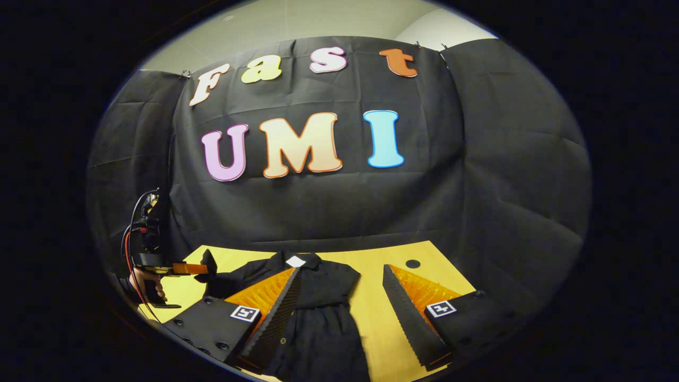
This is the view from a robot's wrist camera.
Query: depth of the spot at pixel (283,240)
No need to be exact.
Result: roughly 84 cm
Query: depth of the spot at pixel (412,203)
No need to be exact.
Result: roughly 81 cm
Query: depth of the spot at pixel (435,92)
No need to be exact.
Result: roughly 62 cm
Query: depth of the spot at pixel (284,167)
No need to be exact.
Result: roughly 75 cm
Query: depth of the spot at pixel (455,136)
No need to be exact.
Result: roughly 69 cm
Query: depth of the spot at pixel (350,246)
No need to be exact.
Result: roughly 87 cm
Query: Check whether the distance from the camera to the spot at pixel (279,203) exceeds 30 cm. Reply YES or NO.
Result: YES
